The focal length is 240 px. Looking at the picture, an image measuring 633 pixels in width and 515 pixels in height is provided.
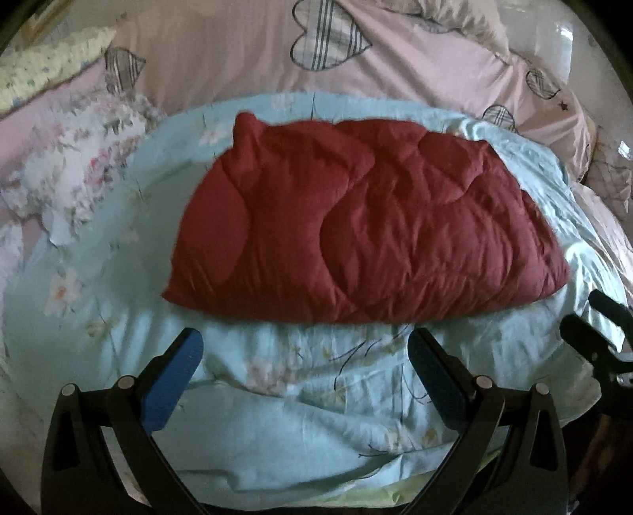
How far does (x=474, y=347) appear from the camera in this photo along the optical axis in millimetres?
207

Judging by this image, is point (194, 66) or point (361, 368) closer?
point (361, 368)

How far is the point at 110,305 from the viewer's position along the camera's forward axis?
0.239 metres

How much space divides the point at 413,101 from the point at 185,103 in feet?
1.984

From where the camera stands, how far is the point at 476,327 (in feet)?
0.713

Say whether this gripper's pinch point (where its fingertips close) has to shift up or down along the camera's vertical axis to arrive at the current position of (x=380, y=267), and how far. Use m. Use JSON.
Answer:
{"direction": "up", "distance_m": 0.027}

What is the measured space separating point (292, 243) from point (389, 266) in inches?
3.00

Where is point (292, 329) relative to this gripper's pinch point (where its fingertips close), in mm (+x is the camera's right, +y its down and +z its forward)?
(-12, 36, 101)

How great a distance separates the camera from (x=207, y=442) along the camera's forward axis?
15.6 centimetres

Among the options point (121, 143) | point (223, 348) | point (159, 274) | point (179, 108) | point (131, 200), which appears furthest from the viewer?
point (179, 108)

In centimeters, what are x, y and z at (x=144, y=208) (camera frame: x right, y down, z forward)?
(-27.5, -8.4, 34.2)

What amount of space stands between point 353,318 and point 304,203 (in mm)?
108

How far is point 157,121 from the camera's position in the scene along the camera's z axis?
0.485m

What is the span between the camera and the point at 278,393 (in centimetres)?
19.9

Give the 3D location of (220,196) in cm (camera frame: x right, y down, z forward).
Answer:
(-8.2, -5.9, 21.9)

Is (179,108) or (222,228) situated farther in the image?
(179,108)

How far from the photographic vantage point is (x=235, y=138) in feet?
0.886

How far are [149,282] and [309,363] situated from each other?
220mm

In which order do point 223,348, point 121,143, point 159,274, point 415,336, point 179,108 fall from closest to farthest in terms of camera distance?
point 415,336 < point 223,348 < point 159,274 < point 121,143 < point 179,108

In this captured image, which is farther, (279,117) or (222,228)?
(279,117)

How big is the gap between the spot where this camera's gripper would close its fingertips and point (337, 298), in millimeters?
59

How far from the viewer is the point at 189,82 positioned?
1.438ft

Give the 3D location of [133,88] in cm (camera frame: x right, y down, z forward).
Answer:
(-46.6, -45.8, 40.6)

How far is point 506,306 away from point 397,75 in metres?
0.570

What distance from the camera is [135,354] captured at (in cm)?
20.7

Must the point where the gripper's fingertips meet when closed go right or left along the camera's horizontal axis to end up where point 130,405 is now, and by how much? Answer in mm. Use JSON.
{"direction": "left", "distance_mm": 54}

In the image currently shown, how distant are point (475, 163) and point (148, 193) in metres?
0.524
